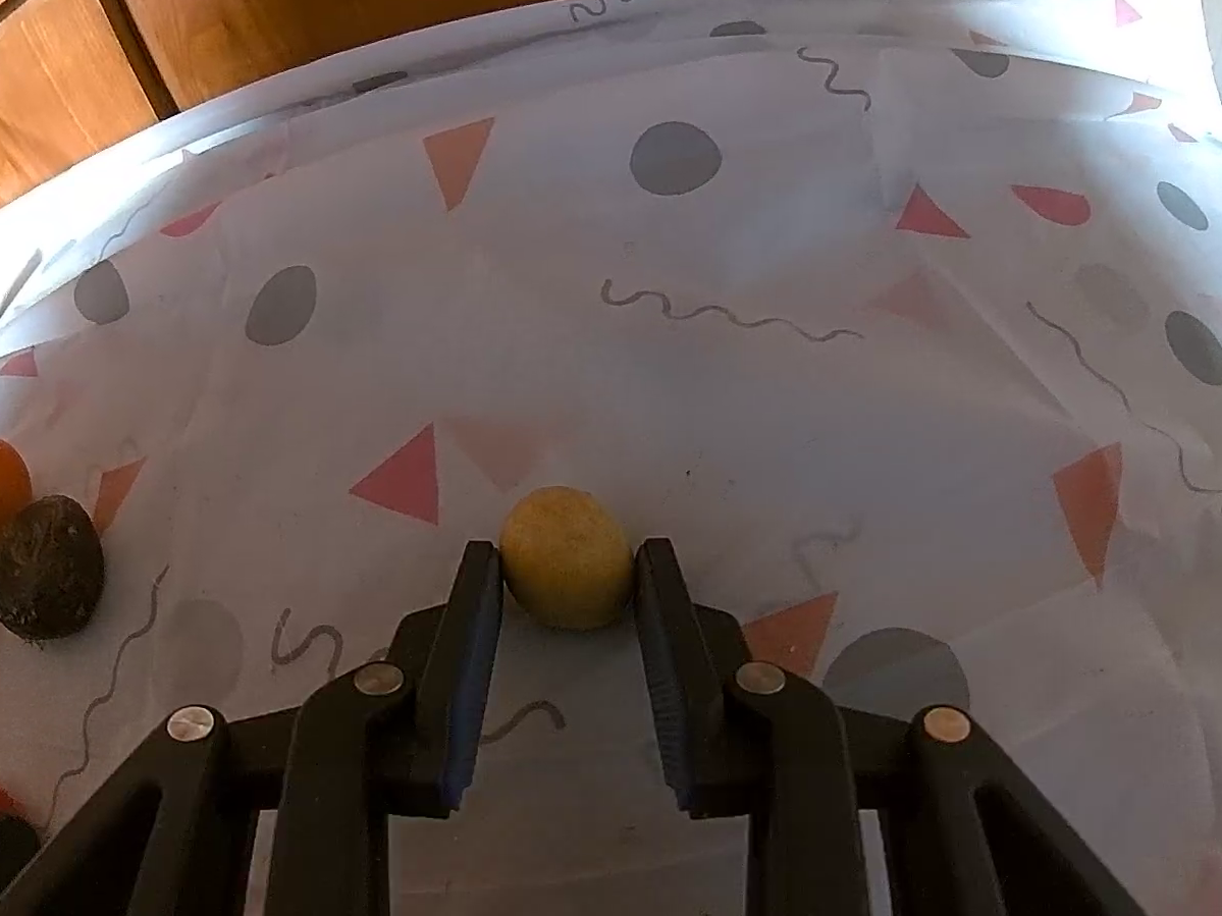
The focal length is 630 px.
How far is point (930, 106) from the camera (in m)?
0.182
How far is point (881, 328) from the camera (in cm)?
15.4
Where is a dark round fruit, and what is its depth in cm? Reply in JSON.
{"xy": [45, 571], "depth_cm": 12.1}
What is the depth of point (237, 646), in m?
0.125
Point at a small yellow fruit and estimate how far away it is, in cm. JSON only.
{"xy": [566, 556], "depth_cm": 11.5}
